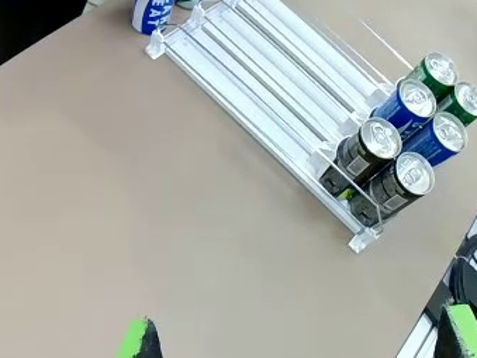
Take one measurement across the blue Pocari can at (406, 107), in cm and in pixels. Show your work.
True span ≈ 4.9 cm
Edge pixels: (391, 94), (424, 121)
Span in the image = √((424 - 391)² + (121 - 94)²) = 43 px
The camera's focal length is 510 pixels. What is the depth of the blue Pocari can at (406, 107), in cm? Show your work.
Depth = focal length · true span / span in the image = 510 · 4.9 / 43 = 58.1 cm
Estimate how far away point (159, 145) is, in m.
0.60
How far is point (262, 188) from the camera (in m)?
0.62
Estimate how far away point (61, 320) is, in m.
0.48
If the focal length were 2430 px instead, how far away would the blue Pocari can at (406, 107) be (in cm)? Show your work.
Depth = focal length · true span / span in the image = 2430 · 4.9 / 43 = 276.9 cm
